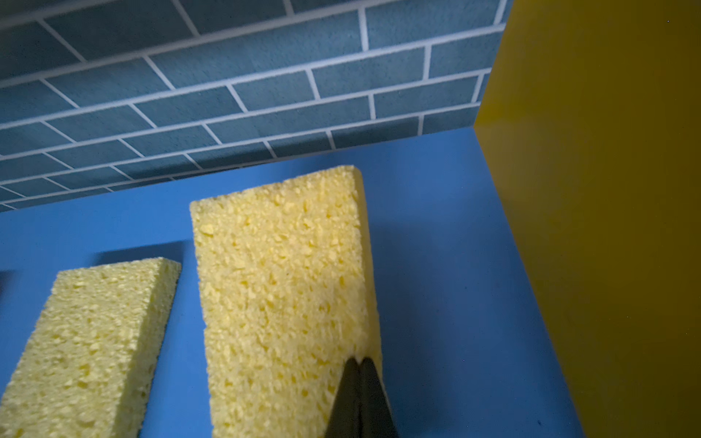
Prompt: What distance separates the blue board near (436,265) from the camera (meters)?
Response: 0.139 m

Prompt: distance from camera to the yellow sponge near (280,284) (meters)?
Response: 0.095 m

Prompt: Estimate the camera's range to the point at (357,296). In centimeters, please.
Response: 9.0 cm

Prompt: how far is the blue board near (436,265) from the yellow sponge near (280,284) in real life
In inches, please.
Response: 3.4 in

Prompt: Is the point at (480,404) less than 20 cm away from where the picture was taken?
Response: Yes

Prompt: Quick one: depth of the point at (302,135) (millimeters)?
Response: 343 mm

